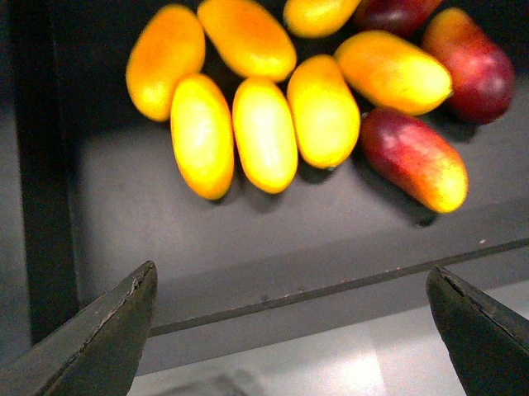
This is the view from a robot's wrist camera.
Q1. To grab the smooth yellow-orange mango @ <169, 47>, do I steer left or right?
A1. Left.

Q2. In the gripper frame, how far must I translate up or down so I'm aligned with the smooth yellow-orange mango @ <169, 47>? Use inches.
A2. 1.6 in up.

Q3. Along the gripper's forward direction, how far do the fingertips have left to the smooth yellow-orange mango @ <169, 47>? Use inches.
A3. 11.1 in.

